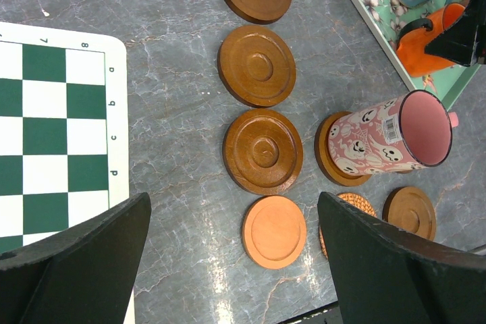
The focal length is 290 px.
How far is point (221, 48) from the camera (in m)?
0.358
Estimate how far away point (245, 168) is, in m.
0.354
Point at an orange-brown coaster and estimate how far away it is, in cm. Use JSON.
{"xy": [408, 208], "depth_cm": 45.7}
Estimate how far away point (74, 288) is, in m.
0.079
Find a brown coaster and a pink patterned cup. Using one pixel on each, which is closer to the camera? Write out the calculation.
Brown coaster: pixel (255, 61), depth ≈ 38.1 cm
Pink patterned cup: pixel (393, 138), depth ≈ 30.7 cm
Compare the depths: 30.7 < 38.1
Closer to the camera: pink patterned cup
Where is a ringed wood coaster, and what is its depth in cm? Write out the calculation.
Location: (273, 224)
Edge pixels: (274, 196), (274, 268)
Apparent size = 268 - 196 = 72 px
Actual size ≈ 8.9 cm
Depth = focal length * actual size / apparent size = 290 * 8.9 / 72 = 35.8 cm
